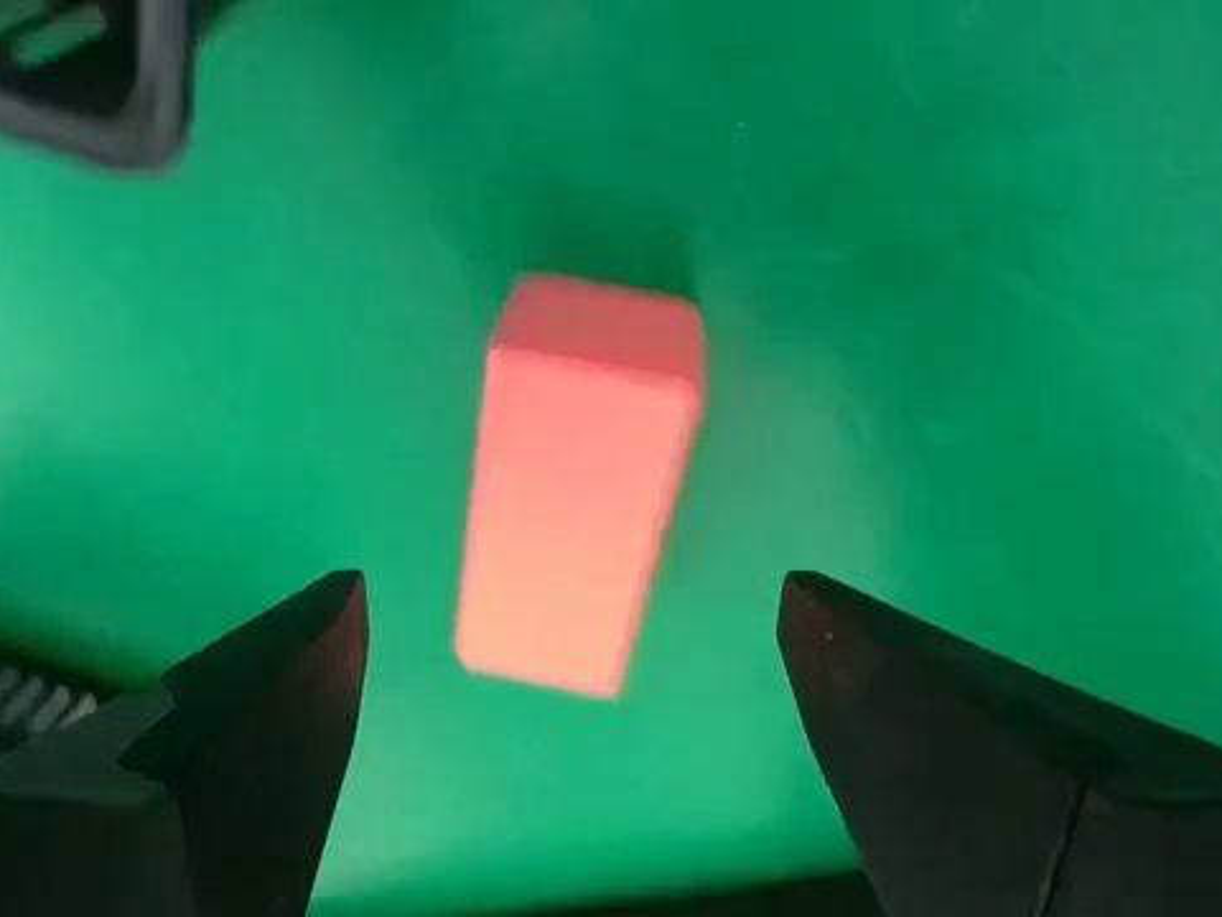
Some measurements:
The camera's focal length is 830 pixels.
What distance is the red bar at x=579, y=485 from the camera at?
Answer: I'd say 13 centimetres.
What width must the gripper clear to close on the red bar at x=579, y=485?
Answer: roughly 3 centimetres
